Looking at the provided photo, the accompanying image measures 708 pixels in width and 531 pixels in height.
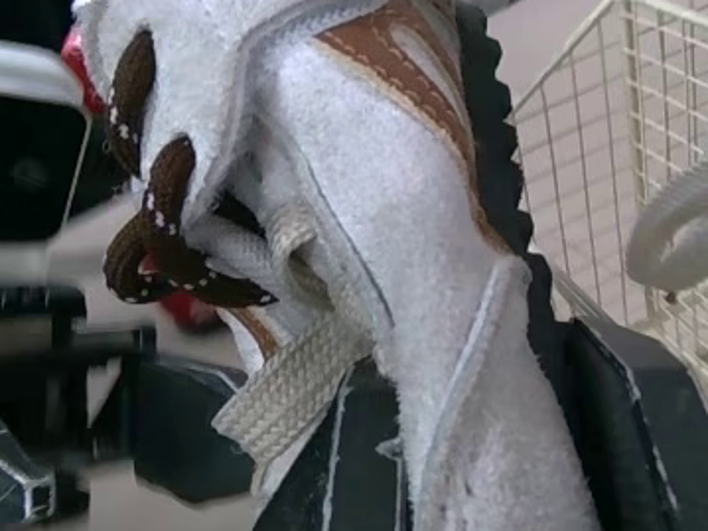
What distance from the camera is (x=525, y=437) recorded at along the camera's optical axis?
0.203 feet

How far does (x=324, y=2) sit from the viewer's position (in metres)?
0.084

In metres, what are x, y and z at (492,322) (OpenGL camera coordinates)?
(0.012, -0.005, -0.067)

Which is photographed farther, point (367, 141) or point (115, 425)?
point (115, 425)

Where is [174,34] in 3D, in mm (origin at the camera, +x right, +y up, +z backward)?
(-21, 27, -93)

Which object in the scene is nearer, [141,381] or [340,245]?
[340,245]

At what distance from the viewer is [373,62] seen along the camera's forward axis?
8.2 centimetres

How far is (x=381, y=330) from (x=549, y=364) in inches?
0.67

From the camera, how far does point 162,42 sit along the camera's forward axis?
95 millimetres

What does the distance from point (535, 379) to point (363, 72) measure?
3.7cm

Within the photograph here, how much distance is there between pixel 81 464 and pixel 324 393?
128mm

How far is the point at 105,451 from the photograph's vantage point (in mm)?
205

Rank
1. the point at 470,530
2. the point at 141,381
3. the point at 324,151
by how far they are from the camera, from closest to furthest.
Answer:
the point at 470,530, the point at 324,151, the point at 141,381

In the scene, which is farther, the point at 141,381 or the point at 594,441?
the point at 141,381

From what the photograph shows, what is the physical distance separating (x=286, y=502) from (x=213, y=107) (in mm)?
43

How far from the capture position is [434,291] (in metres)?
0.072

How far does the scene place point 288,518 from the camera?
0.062 m

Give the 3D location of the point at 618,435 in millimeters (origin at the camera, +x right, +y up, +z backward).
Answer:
(23, -15, -66)

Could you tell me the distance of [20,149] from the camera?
19.0 cm

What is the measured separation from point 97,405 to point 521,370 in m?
0.166

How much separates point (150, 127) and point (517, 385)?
0.186 feet

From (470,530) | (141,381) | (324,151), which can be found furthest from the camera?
(141,381)

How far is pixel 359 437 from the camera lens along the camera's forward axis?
65mm
